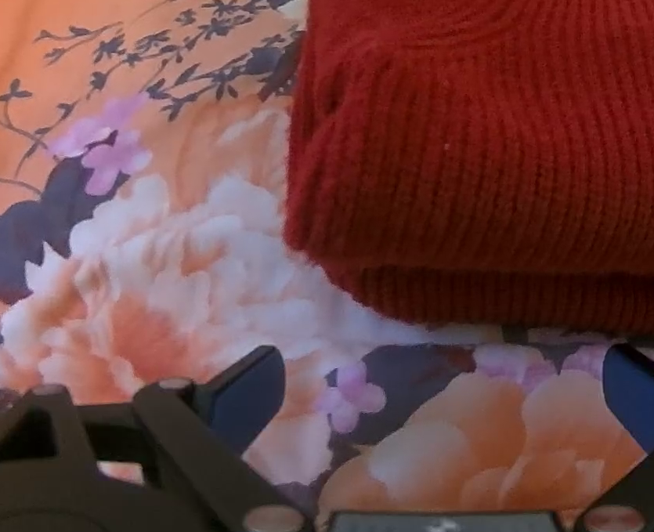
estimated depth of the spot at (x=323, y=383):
0.197 meters.
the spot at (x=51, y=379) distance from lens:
0.200 meters.
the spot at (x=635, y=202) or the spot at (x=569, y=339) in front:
The spot at (x=635, y=202).
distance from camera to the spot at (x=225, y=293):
0.217 meters.
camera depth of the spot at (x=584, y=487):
0.177 meters.
